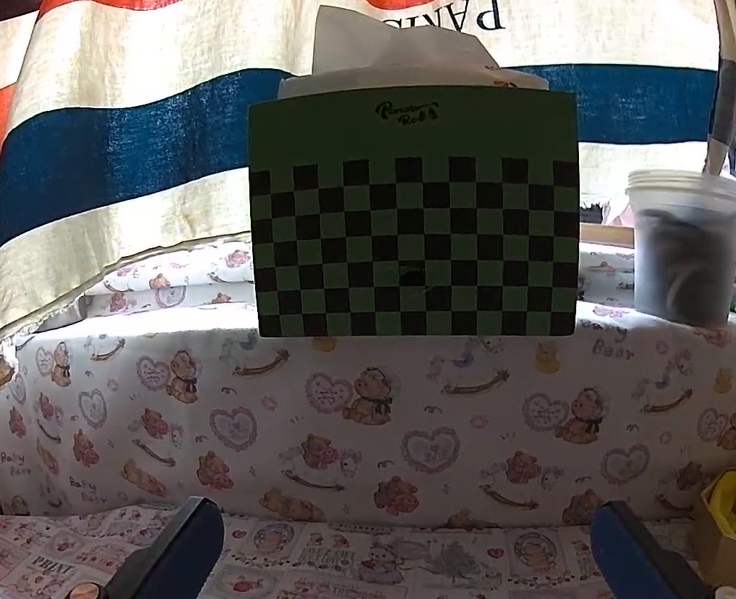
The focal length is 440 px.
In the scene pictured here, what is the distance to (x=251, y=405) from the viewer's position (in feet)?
0.889

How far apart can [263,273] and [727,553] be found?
1.020 feet

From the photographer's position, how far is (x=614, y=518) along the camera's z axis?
0.266 feet

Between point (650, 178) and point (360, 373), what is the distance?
23.1cm

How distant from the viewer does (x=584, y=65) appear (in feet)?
0.851

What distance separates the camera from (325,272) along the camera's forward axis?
22.8cm

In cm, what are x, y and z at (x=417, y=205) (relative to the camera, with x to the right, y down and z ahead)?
(2.4, -4.7, 21.4)

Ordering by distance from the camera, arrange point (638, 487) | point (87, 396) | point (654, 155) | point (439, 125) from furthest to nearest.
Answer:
1. point (87, 396)
2. point (654, 155)
3. point (638, 487)
4. point (439, 125)

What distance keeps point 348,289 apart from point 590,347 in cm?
14.4

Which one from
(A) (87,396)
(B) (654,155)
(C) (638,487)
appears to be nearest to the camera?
(C) (638,487)

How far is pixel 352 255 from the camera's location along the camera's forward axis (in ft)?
0.734

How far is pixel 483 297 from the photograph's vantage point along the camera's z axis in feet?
0.713

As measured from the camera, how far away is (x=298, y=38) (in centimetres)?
25.5

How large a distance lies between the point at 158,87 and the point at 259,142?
0.321 feet

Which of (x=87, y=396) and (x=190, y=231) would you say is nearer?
(x=190, y=231)

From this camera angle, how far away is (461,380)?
0.813 feet

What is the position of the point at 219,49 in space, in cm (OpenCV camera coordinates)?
(-9.4, -16.1, 23.3)

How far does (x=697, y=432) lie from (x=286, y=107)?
1.066 ft

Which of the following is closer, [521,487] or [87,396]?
[521,487]

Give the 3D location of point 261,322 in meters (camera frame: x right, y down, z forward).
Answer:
(-0.059, 0.012, 0.239)

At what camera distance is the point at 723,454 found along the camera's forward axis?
221mm

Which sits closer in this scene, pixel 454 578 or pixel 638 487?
pixel 454 578

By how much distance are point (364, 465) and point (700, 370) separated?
23.1 centimetres
